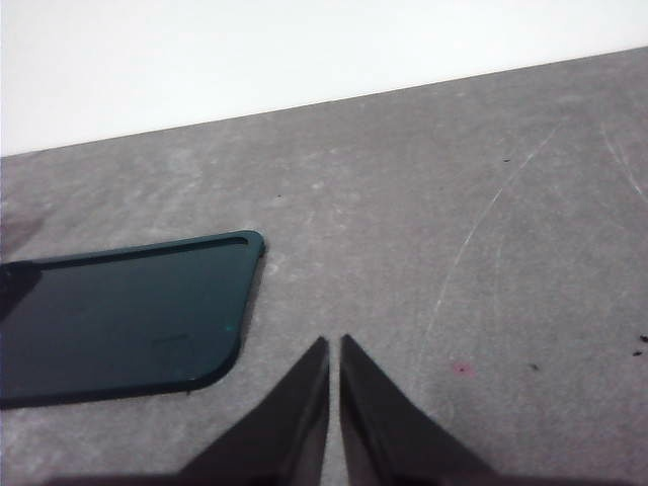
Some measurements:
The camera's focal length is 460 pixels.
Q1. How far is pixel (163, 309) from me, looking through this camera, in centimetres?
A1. The depth is 33.5 cm.

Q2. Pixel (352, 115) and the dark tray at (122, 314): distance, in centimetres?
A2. I'd say 40.9 cm.

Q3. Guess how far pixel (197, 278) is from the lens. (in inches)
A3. Around 14.2 in.

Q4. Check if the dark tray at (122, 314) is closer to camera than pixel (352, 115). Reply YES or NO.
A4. YES

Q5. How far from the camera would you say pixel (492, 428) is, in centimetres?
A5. Close to 21.9 cm.

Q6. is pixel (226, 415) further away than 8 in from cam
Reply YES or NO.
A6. YES

